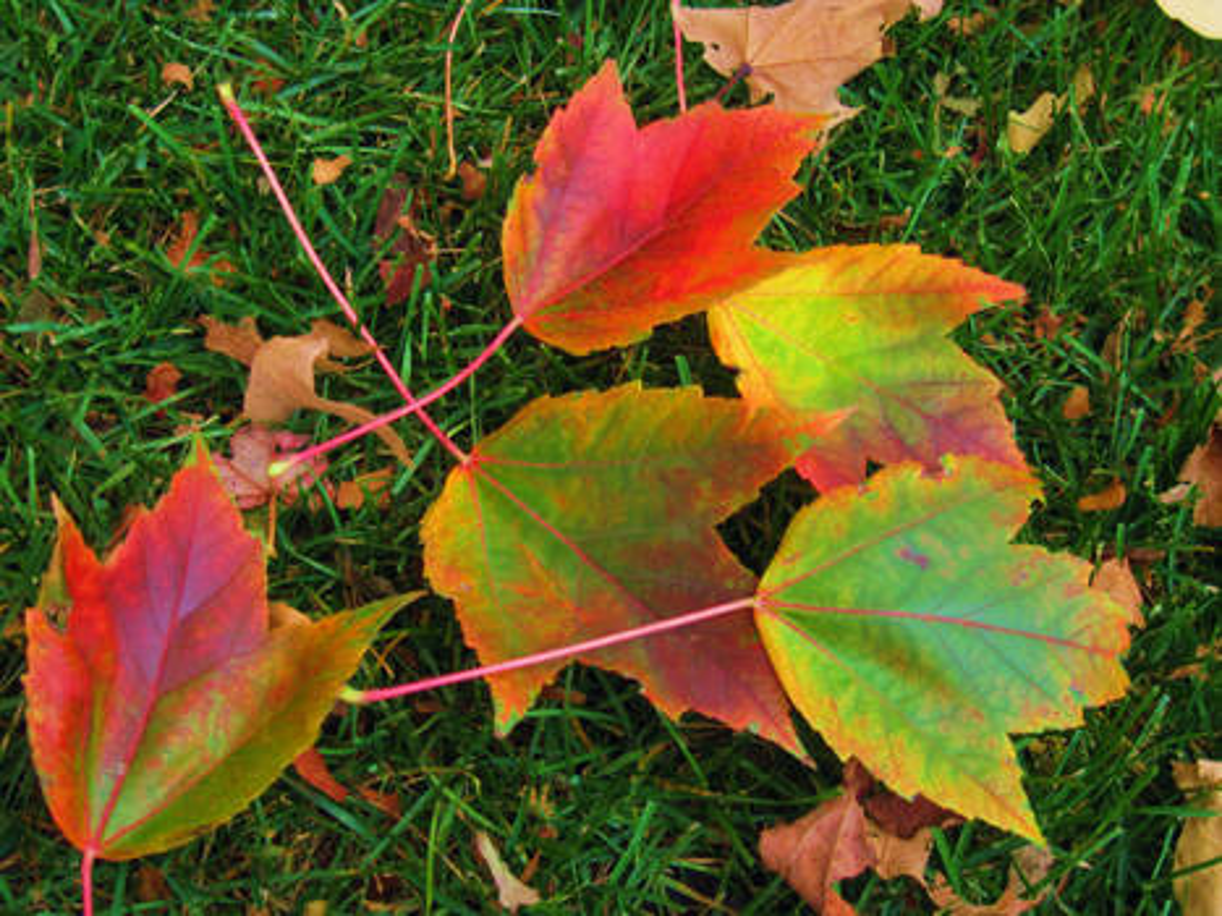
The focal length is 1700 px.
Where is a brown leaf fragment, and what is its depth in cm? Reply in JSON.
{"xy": [296, 388], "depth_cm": 31.7}
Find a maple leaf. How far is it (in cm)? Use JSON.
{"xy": [174, 673], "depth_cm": 29.0}
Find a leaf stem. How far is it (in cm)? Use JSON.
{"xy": [556, 655], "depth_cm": 30.3}
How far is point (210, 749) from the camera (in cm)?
29.0
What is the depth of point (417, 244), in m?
0.356
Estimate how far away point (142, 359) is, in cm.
34.7
